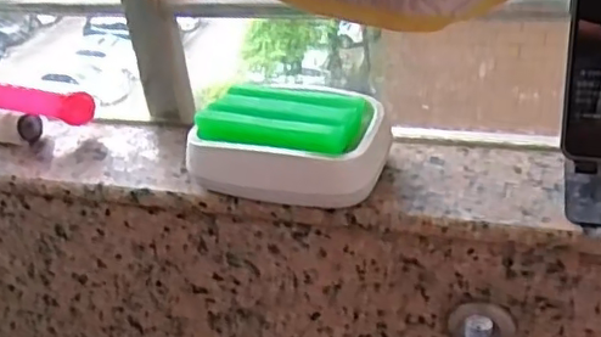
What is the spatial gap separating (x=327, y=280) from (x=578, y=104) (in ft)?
0.703

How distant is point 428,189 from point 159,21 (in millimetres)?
240

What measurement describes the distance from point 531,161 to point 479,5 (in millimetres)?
123

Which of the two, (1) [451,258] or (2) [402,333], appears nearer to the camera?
(1) [451,258]

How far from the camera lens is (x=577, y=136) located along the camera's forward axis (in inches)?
16.21

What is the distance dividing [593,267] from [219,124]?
25.5 cm

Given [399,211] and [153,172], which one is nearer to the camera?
[399,211]

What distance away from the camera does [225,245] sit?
1.746ft

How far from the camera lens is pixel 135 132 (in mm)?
586

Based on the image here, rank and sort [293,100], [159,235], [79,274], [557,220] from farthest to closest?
1. [79,274]
2. [159,235]
3. [293,100]
4. [557,220]

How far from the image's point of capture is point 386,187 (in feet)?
1.601

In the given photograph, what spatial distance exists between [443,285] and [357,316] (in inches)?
2.97

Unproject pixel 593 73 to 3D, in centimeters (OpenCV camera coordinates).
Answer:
(16.7, -5.4, 40.6)

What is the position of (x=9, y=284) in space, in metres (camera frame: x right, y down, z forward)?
(-0.260, 0.103, 0.633)

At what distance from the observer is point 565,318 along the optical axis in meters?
0.481

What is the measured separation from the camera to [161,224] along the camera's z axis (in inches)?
21.21

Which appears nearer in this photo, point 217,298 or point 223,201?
point 223,201

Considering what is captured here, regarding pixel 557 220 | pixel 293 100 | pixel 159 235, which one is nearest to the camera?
pixel 557 220

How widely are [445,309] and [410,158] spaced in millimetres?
109

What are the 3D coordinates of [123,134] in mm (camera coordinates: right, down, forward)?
(-147, -28, 586)

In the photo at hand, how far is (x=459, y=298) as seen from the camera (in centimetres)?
49.6

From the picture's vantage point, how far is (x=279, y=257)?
52.2cm

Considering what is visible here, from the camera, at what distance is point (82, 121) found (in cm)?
57.5
